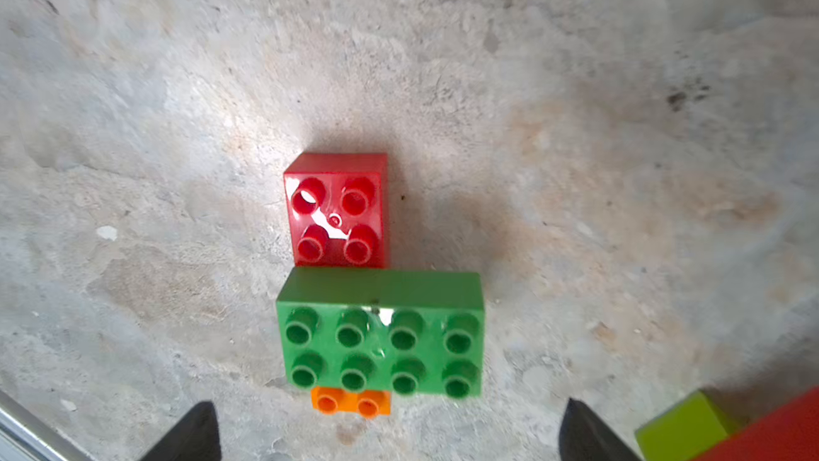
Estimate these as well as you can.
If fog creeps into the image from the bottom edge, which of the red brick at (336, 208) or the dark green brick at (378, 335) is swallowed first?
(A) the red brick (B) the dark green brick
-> (B)
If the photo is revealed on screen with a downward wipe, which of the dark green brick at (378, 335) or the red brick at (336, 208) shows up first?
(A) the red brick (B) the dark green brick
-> (A)
